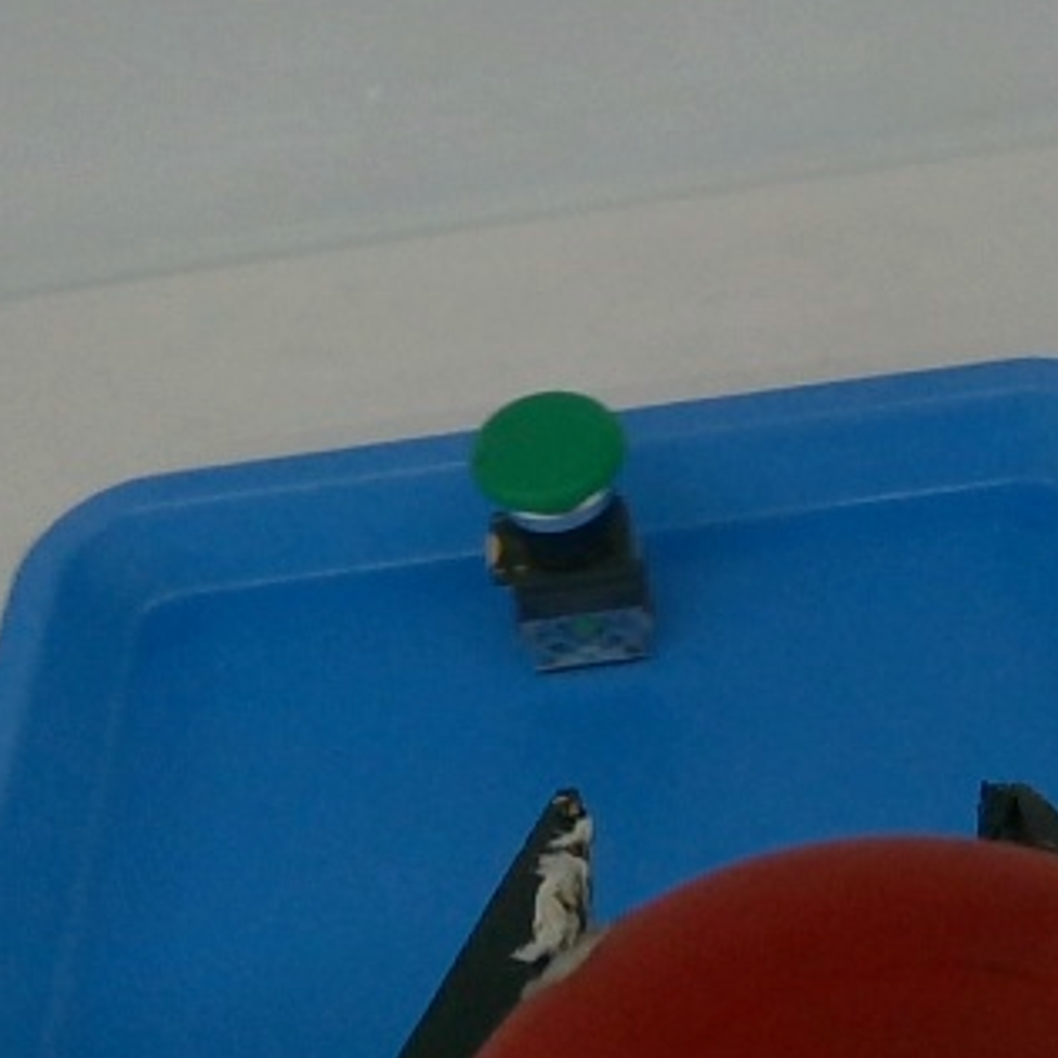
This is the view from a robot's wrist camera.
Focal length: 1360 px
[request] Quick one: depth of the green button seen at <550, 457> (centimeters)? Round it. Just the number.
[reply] 33
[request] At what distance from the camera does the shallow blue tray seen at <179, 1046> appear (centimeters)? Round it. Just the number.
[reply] 32
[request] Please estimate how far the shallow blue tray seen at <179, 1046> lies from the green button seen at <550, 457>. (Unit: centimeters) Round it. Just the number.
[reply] 16
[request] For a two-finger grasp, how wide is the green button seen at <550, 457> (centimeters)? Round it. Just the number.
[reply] 4
